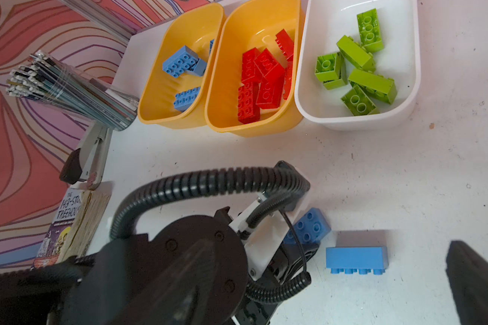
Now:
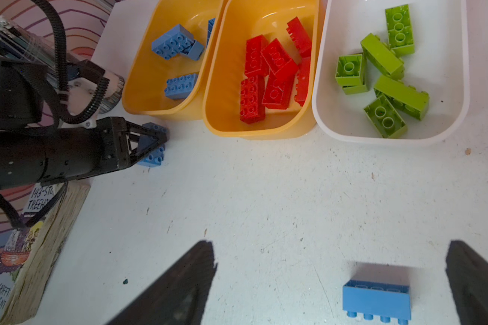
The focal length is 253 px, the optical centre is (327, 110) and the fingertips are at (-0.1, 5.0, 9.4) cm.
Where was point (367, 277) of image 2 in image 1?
[349, 242]
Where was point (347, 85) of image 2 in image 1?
[326, 80]
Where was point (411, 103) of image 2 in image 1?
[380, 89]
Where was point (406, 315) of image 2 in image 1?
[381, 266]
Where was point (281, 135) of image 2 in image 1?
[271, 127]
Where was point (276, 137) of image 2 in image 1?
[268, 130]
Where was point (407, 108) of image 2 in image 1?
[378, 94]
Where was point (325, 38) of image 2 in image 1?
[305, 42]
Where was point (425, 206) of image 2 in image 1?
[398, 176]
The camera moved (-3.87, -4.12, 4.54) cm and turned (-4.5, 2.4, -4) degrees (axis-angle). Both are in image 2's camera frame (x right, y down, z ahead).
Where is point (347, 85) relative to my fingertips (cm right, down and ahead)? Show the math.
Same point in image 1: (326, 80)
Lens distortion: small
Corrected for the turn = (326, 80) rotated by (4.5, -2.4, 4) degrees = (318, 59)
Disparity in x = 318 - 347 = -29 px
Pixels from centre = 318 - 327 = -9 px
Depth = (focal length * move right - pixels from centre * move ahead) / disparity = (253 * (-3.87) - (-9) * 4.54) / (-29) = (-979.11 - (-40.86)) / (-29) = -938.25 / (-29) = 32.4 cm
Right of the camera ~ 2.5 cm
Down from the camera ~ -2.9 cm
Offset = (right, down, depth) - fingertips = (2.5, -2.9, 32.4) - (-0.1, 5.0, 9.4) = (2.6, -7.9, 23.0) cm
Between the fingers? no
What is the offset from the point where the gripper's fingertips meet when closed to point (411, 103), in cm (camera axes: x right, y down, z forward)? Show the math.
Same point in image 1: (380, 89)
Lens distortion: small
Corrected for the turn = (380, 89) rotated by (4.5, -2.4, 4) degrees = (371, 72)
Disparity in x = 371 - 411 = -40 px
Pixels from centre = 371 - 327 = 44 px
Depth = (focal length * move right - pixels from centre * move ahead) / disparity = (253 * (-3.87) - 44 * 4.54) / (-40) = (-979.11 - 199.76) / (-40) = -1178.87 / (-40) = 29.5 cm
Right of the camera = (x - centre x) * depth / focal length = (411 - 327) * 29.5 / 253 = 9.8 cm
Down from the camera = (y - centre y) * depth / focal length = (103 - 110) * 29.5 / 253 = -0.8 cm
Offset = (right, down, depth) - fingertips = (9.8, -0.8, 29.5) - (-0.1, 5.0, 9.4) = (9.9, -5.8, 20.1) cm
Between the fingers? no
